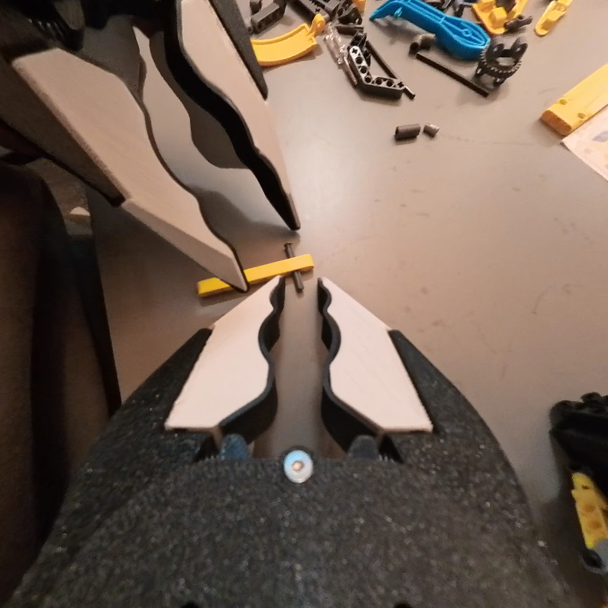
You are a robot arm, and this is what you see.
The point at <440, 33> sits 20 centimetres from the camera.
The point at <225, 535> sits 4 centimetres from the camera.
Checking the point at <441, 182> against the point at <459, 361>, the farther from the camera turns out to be the point at <441, 182>.
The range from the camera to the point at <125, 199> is 9 centimetres.
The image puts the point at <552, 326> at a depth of 15 centimetres.
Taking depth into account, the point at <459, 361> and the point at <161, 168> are 17 centimetres apart.
